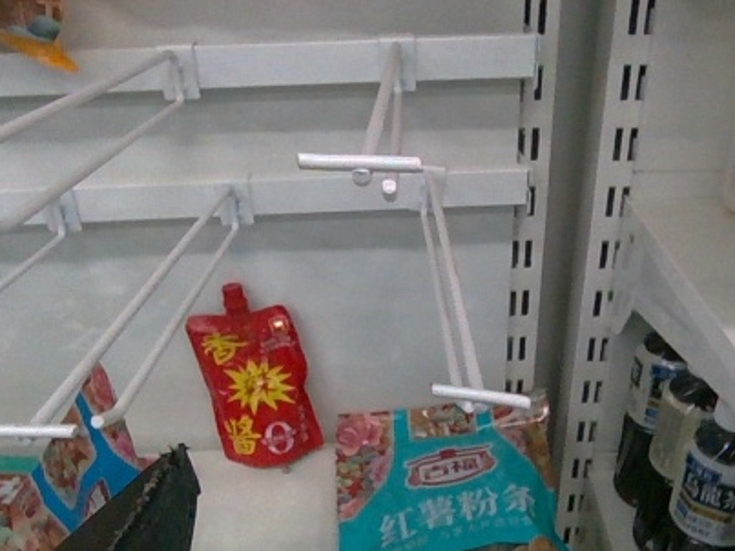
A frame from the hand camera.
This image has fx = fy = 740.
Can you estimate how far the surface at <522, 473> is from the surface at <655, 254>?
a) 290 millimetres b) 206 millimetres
b
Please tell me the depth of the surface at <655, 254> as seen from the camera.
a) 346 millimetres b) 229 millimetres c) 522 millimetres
c
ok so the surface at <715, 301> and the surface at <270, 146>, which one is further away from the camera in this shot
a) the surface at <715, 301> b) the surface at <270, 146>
b
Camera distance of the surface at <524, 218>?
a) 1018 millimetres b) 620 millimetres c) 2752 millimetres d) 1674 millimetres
b
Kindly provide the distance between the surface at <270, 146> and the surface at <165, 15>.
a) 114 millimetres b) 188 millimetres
a
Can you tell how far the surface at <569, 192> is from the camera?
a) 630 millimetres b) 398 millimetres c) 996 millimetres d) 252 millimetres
a
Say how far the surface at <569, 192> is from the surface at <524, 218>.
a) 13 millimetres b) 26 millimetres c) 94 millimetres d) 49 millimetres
d
